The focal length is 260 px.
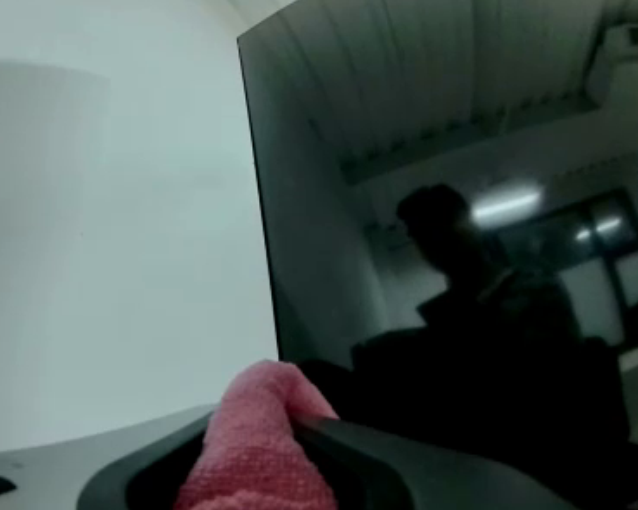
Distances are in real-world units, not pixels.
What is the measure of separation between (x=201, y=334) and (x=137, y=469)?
0.676ft

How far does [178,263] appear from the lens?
0.770 ft

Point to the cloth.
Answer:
(251,490)

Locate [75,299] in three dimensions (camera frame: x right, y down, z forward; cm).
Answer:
(-16.7, 2.9, 12.8)

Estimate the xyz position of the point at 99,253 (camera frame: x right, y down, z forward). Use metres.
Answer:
(-0.168, -0.005, 0.157)

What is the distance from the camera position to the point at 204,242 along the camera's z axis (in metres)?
0.28

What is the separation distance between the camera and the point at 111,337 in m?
0.14

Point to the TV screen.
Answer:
(509, 184)

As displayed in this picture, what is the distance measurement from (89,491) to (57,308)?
14.8cm

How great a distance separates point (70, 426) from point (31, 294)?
0.09m

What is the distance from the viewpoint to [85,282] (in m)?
0.14

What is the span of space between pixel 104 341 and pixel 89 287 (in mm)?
42

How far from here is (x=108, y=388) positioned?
0.422 feet

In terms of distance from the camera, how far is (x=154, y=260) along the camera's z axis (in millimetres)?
208

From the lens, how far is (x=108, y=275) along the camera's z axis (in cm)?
15.8

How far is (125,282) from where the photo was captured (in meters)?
0.17
